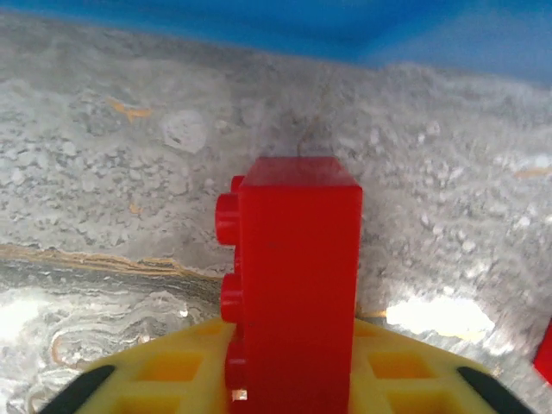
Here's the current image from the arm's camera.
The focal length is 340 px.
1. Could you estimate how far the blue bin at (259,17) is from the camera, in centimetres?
About 7.3 cm from the camera.
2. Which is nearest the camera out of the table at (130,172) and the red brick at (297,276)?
The red brick is closer to the camera.
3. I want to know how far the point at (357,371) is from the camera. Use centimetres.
I'd say 6.2 cm.
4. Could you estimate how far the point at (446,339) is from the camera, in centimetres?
Roughly 9.5 cm from the viewpoint.
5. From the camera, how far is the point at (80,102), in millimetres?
I'd estimate 79 mm.
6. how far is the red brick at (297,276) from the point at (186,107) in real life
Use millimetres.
I'd say 48 mm.
